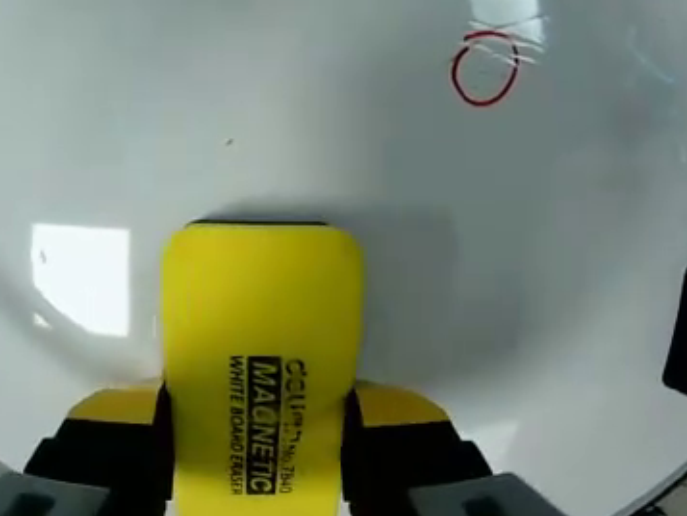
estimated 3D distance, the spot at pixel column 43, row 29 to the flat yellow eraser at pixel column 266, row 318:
120 millimeters
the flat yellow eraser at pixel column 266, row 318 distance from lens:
91 millimeters
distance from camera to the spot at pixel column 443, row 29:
123 millimeters
